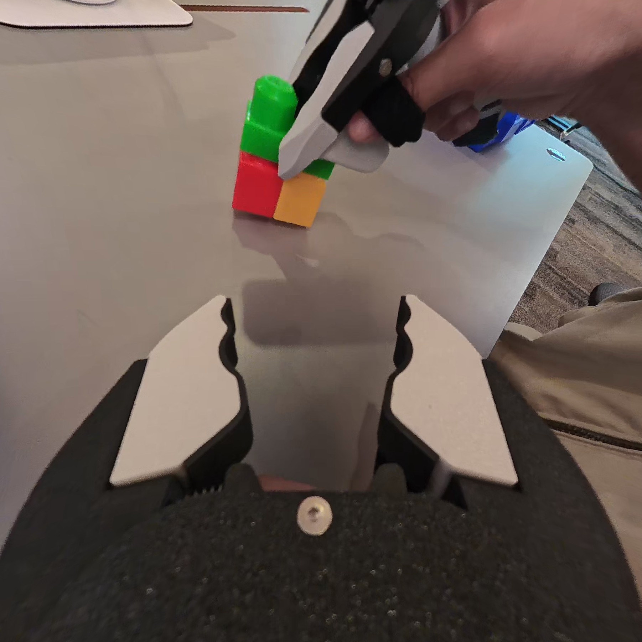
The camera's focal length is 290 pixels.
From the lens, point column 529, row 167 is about 432 millimetres away.
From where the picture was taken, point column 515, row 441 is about 66 millimetres away.
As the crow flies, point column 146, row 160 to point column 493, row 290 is 327 millimetres.
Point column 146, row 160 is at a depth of 237 millimetres.
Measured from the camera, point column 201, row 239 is 212 millimetres away.
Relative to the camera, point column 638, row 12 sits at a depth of 115 millimetres.
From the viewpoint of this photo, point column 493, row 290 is 271 millimetres away.
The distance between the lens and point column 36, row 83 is 248 millimetres.
